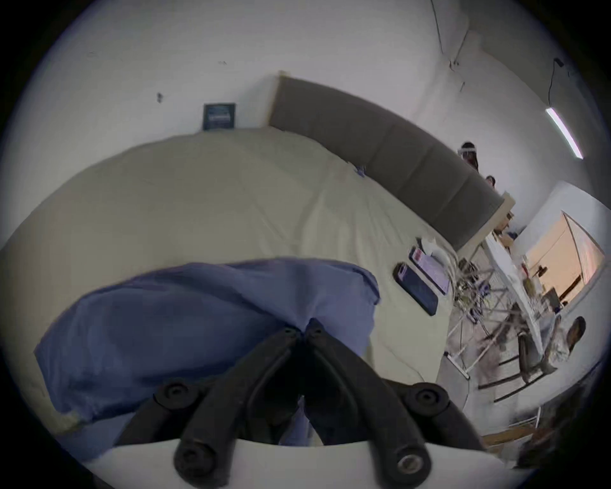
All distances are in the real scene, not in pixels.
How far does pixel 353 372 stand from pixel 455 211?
67.1 centimetres

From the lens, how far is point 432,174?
1.580 feet

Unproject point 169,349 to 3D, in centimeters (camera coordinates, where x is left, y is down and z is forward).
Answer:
(15.1, 11.4, 13.9)

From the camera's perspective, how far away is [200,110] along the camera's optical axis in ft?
1.922

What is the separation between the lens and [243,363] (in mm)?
65

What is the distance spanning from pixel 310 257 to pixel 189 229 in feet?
0.727

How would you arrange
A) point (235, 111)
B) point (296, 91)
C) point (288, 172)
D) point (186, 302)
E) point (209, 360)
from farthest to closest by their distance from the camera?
1. point (235, 111)
2. point (296, 91)
3. point (288, 172)
4. point (186, 302)
5. point (209, 360)

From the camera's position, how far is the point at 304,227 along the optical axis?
0.363 metres

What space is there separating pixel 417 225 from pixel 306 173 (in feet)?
1.322

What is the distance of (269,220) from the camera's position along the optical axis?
1.134ft

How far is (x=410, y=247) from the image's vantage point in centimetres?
46.0

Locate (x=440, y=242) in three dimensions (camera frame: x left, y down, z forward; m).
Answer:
(-0.471, -0.009, 0.517)

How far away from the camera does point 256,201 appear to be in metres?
0.371

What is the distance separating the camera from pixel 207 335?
0.164 metres

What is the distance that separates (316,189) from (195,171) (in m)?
0.327

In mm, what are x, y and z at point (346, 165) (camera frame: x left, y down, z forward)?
(-150, -300, 622)

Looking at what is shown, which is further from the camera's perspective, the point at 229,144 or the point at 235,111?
the point at 235,111

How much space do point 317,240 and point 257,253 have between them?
0.122 meters

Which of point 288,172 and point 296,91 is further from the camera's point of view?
point 296,91

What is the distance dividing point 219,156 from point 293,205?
0.305 m

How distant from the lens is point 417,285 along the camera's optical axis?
37.0 cm

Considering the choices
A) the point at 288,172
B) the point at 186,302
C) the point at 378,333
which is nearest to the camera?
the point at 186,302

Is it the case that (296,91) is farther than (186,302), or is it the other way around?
(296,91)
